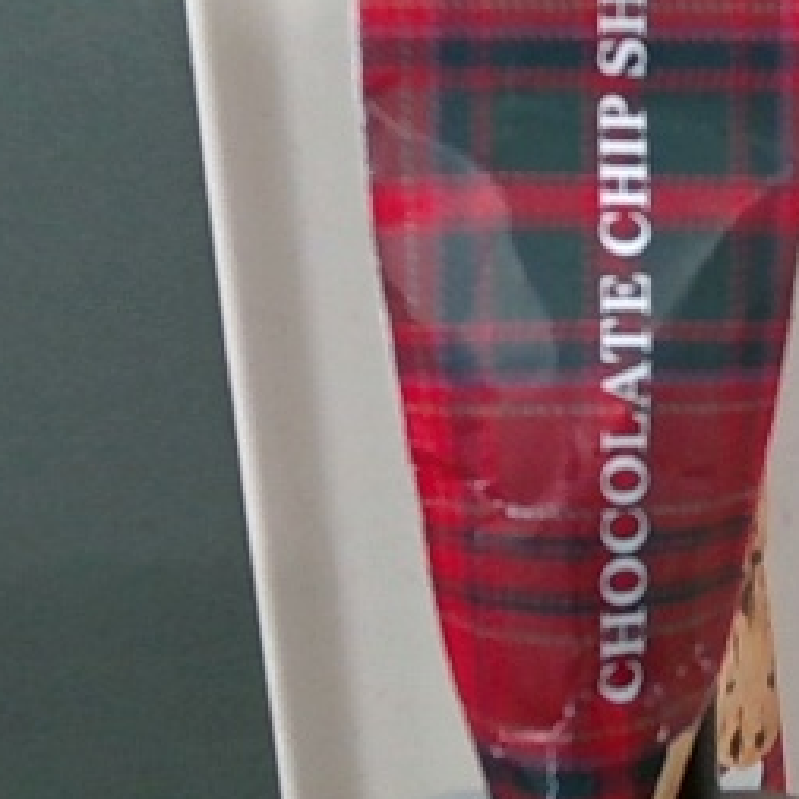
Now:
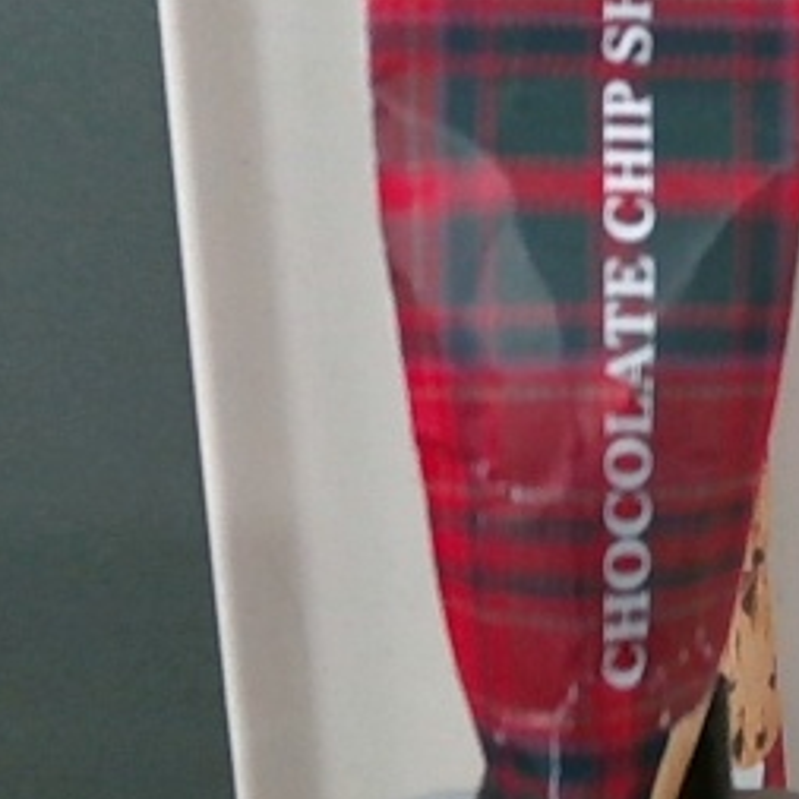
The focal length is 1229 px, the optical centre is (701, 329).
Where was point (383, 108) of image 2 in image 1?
moved
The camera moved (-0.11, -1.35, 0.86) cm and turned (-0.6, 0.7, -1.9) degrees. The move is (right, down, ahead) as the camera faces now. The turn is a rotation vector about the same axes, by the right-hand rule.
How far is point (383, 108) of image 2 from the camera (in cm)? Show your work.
Match in image 1: it moved, so can't triangulate
Depth by eye ≈ 8.5 cm
